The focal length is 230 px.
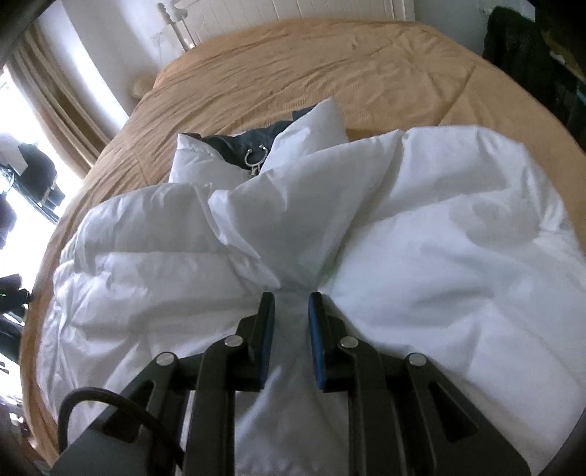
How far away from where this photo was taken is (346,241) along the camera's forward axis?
142mm

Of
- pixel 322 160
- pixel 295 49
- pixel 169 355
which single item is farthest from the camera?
pixel 295 49

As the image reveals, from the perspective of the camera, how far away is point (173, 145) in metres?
0.355

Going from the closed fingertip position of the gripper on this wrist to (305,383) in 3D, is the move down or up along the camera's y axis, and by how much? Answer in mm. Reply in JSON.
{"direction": "down", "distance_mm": 43}

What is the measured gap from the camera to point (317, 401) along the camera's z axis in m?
0.105

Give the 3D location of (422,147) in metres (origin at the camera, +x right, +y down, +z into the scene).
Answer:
(0.095, -0.069, 0.132)

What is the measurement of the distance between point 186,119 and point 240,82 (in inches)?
6.68

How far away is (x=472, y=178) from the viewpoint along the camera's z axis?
11.3 cm

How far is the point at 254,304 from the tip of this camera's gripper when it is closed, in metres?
0.026

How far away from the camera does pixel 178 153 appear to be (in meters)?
0.222

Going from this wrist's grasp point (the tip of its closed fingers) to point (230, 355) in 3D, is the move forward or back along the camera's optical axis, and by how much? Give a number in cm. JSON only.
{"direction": "back", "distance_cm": 5.9}

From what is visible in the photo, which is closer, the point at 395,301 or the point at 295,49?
the point at 395,301

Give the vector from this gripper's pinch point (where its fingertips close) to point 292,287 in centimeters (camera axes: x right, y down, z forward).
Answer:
(0.0, -0.9, 0.9)

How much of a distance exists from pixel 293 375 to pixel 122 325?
0.154 metres

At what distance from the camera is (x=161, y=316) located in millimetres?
150

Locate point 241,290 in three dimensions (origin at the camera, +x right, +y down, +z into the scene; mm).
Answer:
(-33, 32, 148)

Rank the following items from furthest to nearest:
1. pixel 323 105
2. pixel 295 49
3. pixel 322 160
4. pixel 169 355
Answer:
pixel 295 49 > pixel 323 105 > pixel 322 160 > pixel 169 355

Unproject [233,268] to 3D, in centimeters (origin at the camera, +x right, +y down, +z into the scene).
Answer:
(-3.9, 1.8, 15.4)

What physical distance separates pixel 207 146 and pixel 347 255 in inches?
7.29

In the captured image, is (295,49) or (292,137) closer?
(292,137)

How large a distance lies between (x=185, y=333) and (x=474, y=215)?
0.701 feet

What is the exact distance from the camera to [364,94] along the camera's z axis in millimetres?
288

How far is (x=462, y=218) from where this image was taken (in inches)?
4.34

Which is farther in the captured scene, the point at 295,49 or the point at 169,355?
the point at 295,49

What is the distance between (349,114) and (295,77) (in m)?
0.226

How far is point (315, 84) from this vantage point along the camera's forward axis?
348 millimetres

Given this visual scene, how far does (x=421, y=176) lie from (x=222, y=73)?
716mm
